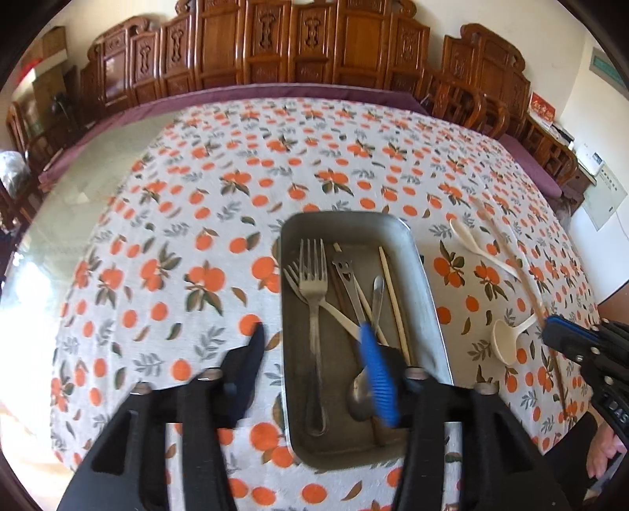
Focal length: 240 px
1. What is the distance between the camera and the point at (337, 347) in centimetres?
20.8
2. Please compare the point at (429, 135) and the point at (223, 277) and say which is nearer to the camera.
point at (223, 277)
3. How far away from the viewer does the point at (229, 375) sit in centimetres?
7.6
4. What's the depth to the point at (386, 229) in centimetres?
23.8
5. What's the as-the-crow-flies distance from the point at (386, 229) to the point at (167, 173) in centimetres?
35.1
